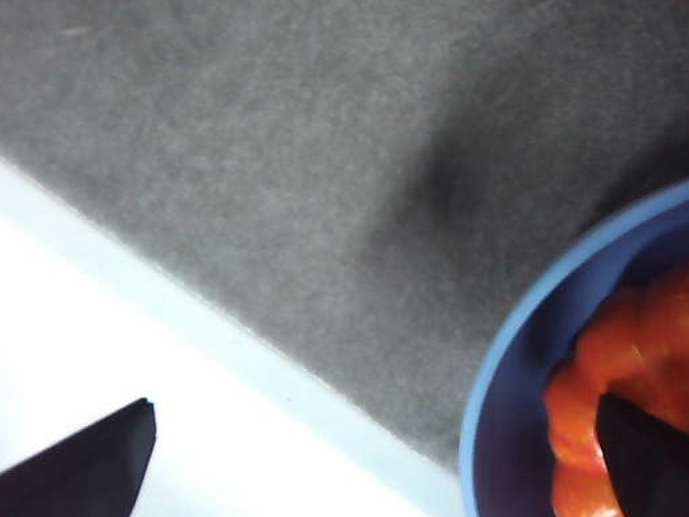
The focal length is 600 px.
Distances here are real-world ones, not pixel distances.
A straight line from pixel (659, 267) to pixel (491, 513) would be 7.5 cm long.
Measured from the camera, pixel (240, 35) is 17.0 cm away.
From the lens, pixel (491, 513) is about 13.8 cm away.
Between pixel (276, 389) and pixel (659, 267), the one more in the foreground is pixel (659, 267).
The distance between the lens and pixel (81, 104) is 18.7 cm.
